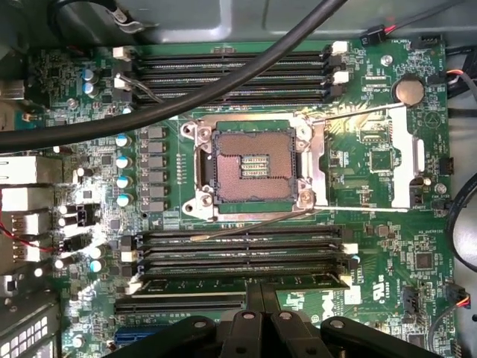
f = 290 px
From where the picture was taken, the CPU socket is about 21.0 cm away.
For the CPU socket, the width is 8.6 cm.
